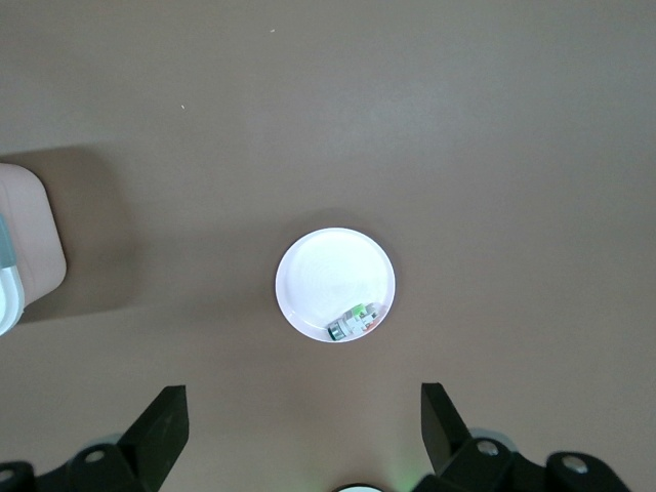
- Where in the image can you see a white plate?
- (328, 273)
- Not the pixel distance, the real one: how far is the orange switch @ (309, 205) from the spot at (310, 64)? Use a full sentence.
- This photo doesn't show any orange switch.
- Find the depth of the spot at (476, 380). Use a full sentence.
- Relative to the camera, the spot at (476, 380) sits at a depth of 666 millimeters.
